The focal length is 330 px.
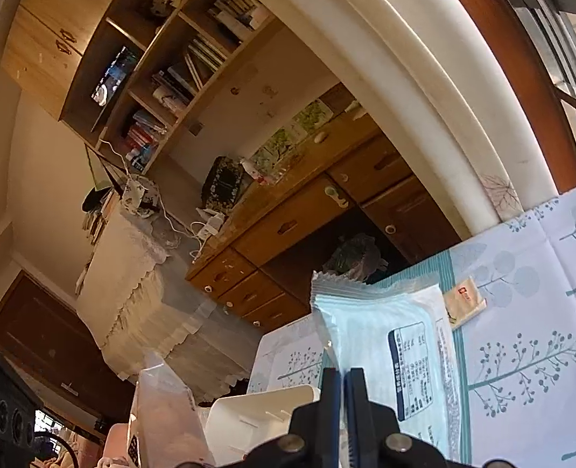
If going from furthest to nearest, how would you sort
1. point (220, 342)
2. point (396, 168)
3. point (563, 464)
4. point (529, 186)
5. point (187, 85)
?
point (220, 342), point (187, 85), point (396, 168), point (529, 186), point (563, 464)

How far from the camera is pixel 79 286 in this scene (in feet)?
6.886

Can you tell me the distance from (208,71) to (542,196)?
1295mm

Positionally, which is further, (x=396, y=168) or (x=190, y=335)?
(x=190, y=335)

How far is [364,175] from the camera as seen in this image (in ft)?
3.097

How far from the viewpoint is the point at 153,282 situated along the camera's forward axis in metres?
1.499

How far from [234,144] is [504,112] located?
4.678ft

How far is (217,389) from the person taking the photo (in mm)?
1869

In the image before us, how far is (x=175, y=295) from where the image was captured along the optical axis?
4.917 ft

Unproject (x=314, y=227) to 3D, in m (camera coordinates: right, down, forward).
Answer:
(0.088, -0.021, 1.114)

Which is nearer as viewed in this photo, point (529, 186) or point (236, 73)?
point (529, 186)

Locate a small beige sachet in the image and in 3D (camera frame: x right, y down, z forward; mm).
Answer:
[466, 297], at (209, 70, 339)

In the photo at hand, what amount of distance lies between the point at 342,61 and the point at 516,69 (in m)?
0.316

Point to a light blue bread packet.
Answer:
(394,351)

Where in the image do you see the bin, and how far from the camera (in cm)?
(259, 421), 48.0 cm

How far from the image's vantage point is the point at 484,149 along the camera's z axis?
319 millimetres

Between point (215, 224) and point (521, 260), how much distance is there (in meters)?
1.328

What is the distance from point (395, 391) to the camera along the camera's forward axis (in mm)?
127

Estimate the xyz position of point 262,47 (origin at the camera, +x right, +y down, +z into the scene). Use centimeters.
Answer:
(-13.6, -80.7, 125.4)

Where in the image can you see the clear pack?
[168,416]

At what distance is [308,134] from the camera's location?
57.99 inches
